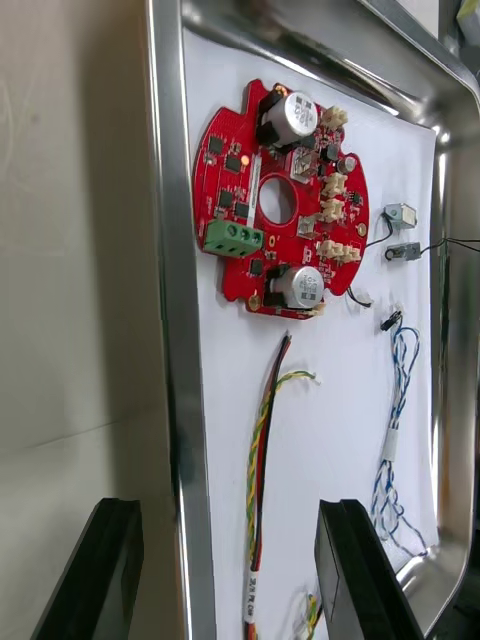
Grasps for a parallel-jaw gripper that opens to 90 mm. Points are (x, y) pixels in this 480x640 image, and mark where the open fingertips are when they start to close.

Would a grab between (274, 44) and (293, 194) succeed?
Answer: Yes

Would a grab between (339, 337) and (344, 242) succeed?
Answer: No

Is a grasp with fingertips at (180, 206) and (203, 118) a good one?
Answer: No

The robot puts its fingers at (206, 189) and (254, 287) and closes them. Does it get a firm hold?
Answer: No

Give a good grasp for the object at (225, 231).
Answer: [[221, 283], [235, 197]]

